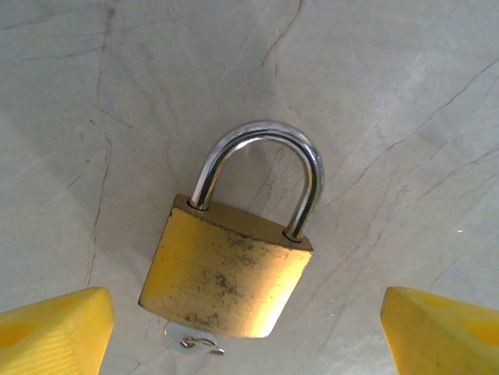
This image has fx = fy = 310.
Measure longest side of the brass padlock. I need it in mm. Somewhere around 70 millimetres.
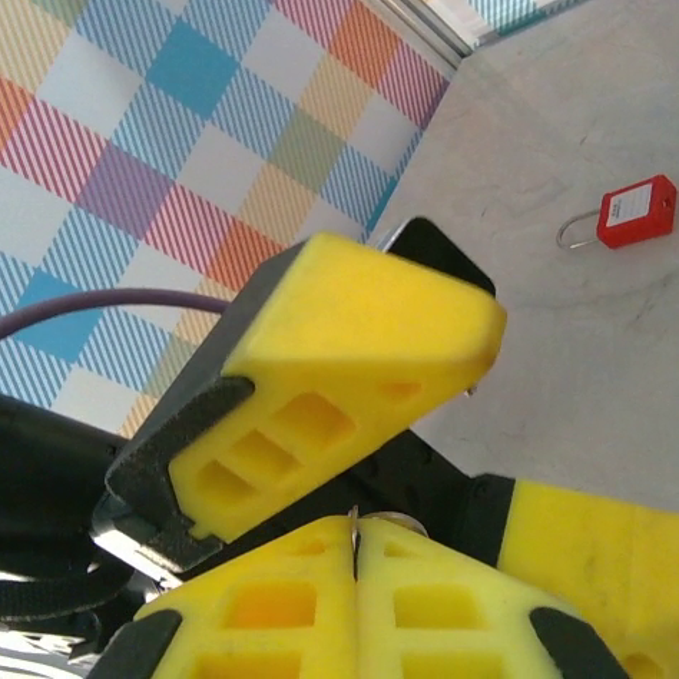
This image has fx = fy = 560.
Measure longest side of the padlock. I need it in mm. Somewhere around 96 millimetres.
